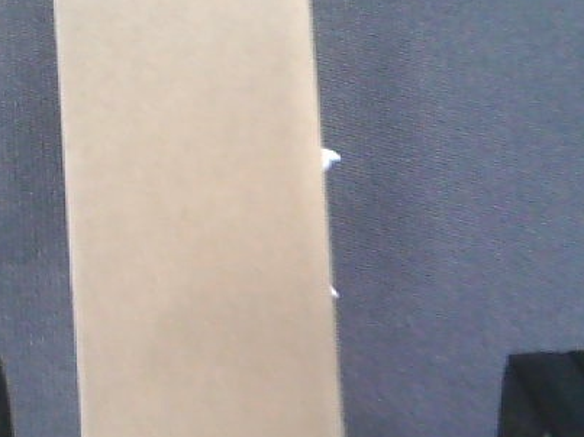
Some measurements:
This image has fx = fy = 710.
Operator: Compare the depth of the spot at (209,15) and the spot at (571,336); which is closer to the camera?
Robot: The spot at (209,15).
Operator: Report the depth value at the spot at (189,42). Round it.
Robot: 0.14 metres.
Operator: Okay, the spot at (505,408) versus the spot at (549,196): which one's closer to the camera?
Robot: The spot at (505,408).
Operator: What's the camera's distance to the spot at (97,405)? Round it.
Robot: 0.14 metres.
